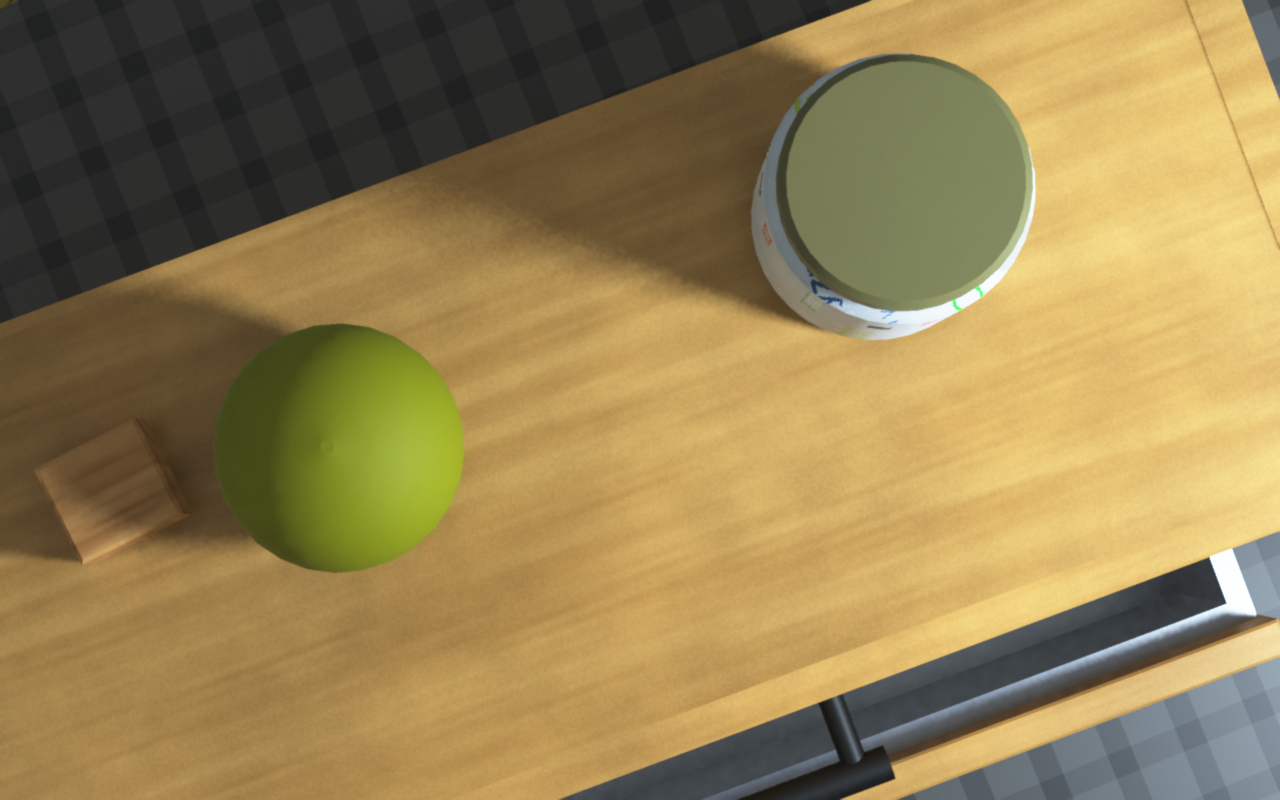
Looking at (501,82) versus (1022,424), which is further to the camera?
(501,82)

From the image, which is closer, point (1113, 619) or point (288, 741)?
point (288, 741)

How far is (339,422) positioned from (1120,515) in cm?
22.3

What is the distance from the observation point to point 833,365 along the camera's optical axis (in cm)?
87.3

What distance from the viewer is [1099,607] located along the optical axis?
3.845 ft

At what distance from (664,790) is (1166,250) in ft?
1.15

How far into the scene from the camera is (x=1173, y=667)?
3.409ft

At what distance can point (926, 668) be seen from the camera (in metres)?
1.17

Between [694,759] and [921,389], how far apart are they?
33.2 centimetres

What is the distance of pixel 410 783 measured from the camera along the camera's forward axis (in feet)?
2.85

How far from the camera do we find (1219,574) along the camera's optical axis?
41.95 inches

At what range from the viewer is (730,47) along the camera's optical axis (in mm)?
1195

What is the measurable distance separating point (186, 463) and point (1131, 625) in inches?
15.28

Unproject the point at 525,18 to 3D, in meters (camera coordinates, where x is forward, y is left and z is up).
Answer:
(1.195, 0.044, 0.145)

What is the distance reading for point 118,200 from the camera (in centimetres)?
119.3

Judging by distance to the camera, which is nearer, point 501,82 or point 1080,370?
point 1080,370

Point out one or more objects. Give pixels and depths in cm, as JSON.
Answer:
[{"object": "block", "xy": [113, 491], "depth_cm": 85.2}]

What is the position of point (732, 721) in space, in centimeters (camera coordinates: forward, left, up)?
(88.7, -2.6, -9.1)
